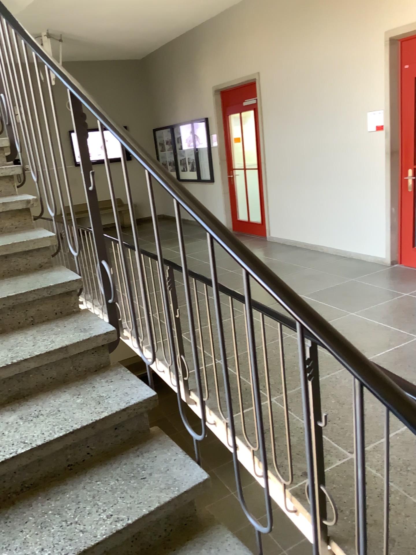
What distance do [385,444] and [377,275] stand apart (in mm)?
3613

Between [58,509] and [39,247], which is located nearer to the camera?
[58,509]

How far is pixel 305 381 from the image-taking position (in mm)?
1165

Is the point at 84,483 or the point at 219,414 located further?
the point at 219,414

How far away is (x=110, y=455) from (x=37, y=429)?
0.86 ft

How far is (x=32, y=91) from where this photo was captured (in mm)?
2066

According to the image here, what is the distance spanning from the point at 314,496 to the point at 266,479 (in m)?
0.44

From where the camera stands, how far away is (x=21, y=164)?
2.64m

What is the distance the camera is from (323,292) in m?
4.55

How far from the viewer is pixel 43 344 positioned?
5.69 feet

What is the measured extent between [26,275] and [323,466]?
153cm

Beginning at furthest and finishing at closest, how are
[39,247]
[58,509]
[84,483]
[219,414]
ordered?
[219,414]
[39,247]
[84,483]
[58,509]

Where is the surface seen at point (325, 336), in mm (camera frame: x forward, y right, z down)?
(936, 240, 132)

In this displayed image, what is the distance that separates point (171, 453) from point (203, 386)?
4.03 feet

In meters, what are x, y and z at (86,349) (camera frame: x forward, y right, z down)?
(1.79, -0.47, 0.30)

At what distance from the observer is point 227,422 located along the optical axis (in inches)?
103

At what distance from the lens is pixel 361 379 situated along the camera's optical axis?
0.86 meters

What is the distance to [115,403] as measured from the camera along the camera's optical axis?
5.20ft

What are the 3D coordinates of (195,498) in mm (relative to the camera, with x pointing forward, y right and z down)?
(1468, -38, 725)

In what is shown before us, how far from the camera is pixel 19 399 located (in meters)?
1.67

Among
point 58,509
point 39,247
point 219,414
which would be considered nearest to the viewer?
point 58,509

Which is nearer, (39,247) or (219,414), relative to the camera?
(39,247)

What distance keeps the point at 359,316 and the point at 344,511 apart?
2427mm
